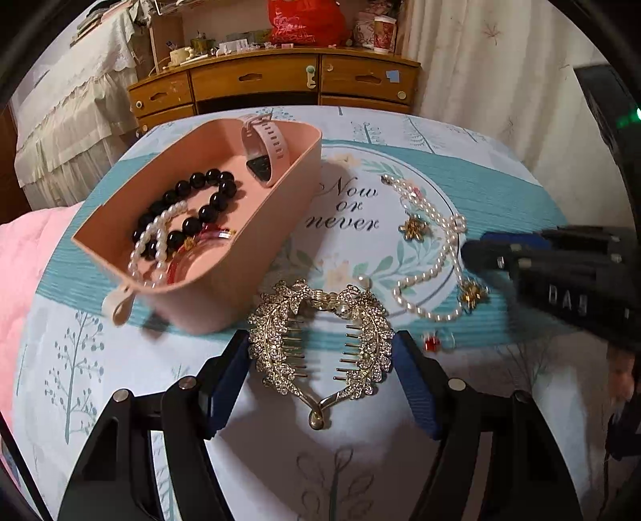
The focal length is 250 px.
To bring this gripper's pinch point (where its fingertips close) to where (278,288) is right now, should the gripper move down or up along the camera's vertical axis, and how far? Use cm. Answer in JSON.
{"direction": "up", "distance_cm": 2.6}

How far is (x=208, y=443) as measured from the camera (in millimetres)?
91

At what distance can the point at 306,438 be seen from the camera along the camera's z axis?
97 millimetres

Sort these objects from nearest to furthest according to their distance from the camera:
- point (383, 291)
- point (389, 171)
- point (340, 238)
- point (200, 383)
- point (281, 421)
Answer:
point (200, 383) < point (281, 421) < point (383, 291) < point (340, 238) < point (389, 171)

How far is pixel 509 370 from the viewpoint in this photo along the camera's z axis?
4.38 inches

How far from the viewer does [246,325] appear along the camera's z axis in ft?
0.425

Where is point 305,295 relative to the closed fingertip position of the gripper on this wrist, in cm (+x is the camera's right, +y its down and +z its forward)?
(-0.7, -2.2, 0.0)

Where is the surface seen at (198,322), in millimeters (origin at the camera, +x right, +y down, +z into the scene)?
(-60, 25, 112)

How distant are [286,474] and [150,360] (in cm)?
9.7

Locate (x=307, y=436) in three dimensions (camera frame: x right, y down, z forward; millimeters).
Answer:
(-5, 77, 98)

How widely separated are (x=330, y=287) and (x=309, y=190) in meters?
0.078

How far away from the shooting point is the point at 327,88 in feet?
2.267

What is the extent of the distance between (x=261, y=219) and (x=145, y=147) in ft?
1.072

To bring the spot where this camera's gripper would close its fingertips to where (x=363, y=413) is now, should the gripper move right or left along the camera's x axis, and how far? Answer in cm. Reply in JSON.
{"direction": "right", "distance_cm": 2.2}

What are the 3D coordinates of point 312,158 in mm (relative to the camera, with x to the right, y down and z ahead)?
(-4, -79, 159)

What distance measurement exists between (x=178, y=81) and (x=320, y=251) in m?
1.020

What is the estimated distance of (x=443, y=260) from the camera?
158mm

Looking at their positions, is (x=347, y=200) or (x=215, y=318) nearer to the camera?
(x=215, y=318)

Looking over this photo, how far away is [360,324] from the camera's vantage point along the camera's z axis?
12.6cm

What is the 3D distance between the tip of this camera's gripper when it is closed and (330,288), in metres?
0.029

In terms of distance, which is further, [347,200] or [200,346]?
[347,200]

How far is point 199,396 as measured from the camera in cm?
6.7

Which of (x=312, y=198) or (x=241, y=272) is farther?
(x=312, y=198)

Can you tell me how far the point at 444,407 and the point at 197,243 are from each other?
16.6 centimetres

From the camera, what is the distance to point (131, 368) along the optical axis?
10.8cm

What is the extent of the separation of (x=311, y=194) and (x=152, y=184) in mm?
135

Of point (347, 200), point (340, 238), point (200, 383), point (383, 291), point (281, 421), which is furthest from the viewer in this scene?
point (347, 200)
